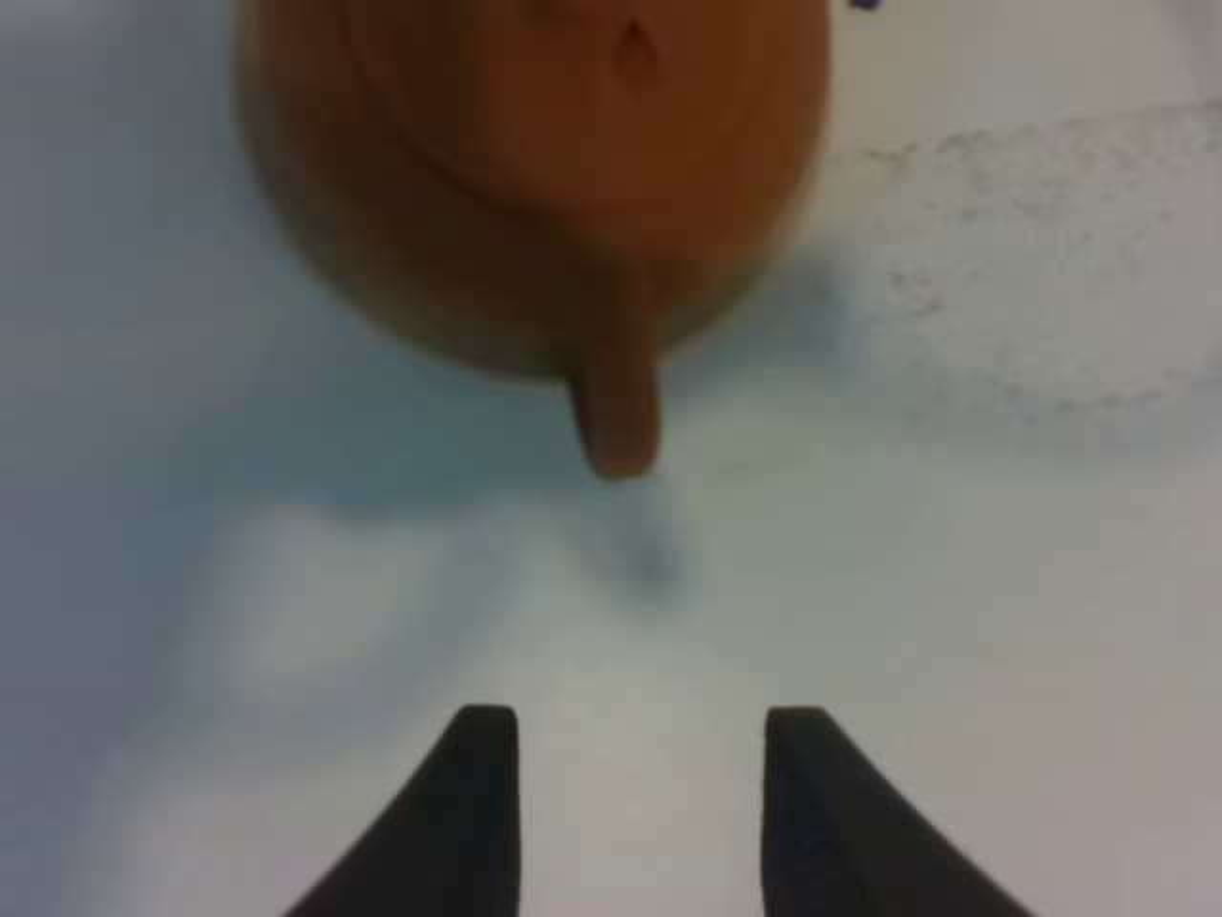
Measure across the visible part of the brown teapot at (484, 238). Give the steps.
True size ≈ 8.5 cm
Edges: (298, 238), (768, 238)
Size in the image = 768 - 298 = 470 px
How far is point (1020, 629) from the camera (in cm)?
24.2
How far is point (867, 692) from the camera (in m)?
0.24
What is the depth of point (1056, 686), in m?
0.24
